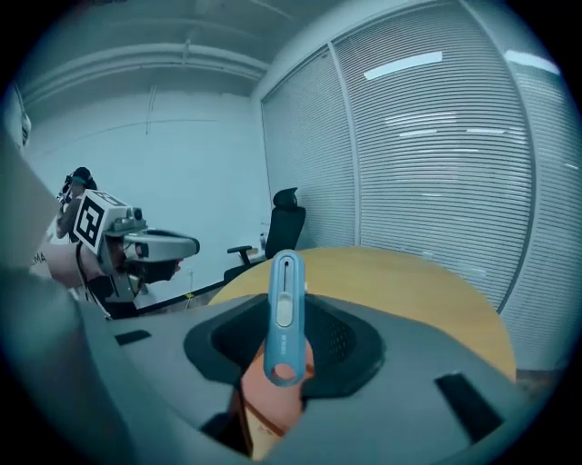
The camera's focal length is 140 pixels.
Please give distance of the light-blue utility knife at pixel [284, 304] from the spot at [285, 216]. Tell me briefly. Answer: Roughly 110 centimeters in a straight line.
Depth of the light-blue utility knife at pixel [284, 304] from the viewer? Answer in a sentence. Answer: The camera is 10 centimeters from the light-blue utility knife at pixel [284, 304].
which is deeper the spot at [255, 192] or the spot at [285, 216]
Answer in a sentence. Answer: The farther one is the spot at [255, 192].
